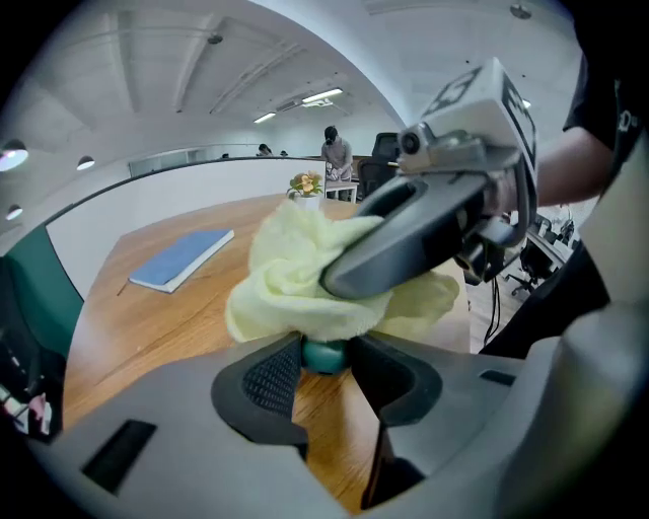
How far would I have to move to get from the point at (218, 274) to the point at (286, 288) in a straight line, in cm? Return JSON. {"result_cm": 19.6}
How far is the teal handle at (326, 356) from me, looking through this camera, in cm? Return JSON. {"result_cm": 7.1}
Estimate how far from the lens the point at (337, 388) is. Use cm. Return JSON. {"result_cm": 10.7}
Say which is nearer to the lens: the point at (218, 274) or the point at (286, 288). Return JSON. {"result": "point at (286, 288)"}
